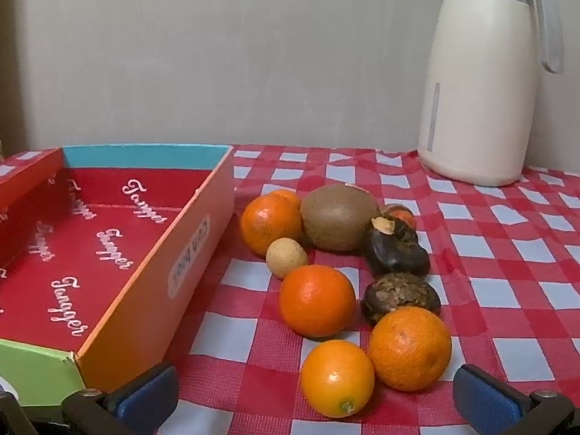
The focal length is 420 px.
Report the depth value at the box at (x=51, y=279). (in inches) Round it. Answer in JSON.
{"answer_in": 10}
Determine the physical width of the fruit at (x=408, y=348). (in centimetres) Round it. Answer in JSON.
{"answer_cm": 4}
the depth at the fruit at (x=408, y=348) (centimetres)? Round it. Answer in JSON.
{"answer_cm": 18}
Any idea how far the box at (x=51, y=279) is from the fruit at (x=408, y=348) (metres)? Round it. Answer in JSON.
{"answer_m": 0.23}
